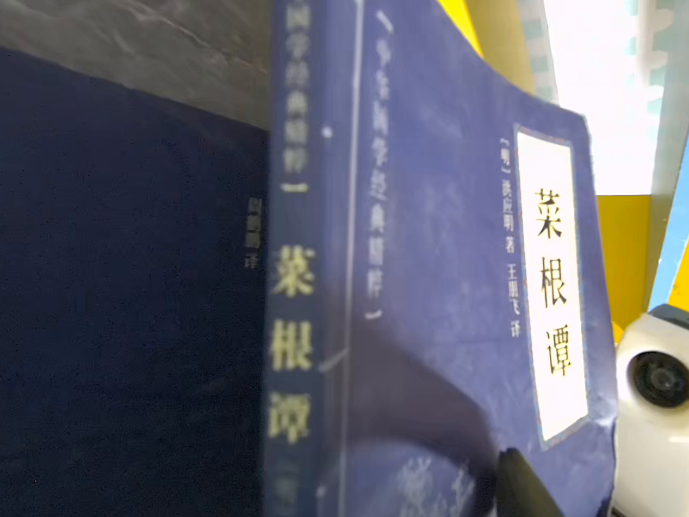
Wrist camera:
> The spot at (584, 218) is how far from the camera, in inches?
about 5.0 in
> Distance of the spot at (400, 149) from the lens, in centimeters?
about 6.8 cm
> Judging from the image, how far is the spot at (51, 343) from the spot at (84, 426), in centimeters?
about 2.0 cm
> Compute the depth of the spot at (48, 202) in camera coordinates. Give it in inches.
about 3.7 in
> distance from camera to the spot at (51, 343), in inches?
about 3.8 in
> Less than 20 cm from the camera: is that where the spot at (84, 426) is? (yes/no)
yes
